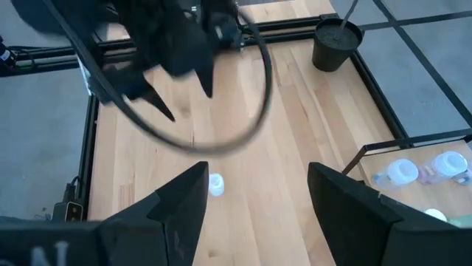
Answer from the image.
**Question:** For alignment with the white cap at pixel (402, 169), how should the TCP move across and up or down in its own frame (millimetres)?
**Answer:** It's 219 millimetres right and 107 millimetres down in the gripper's frame.

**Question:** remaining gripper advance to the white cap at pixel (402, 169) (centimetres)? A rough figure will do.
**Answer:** Approx. 19 centimetres.

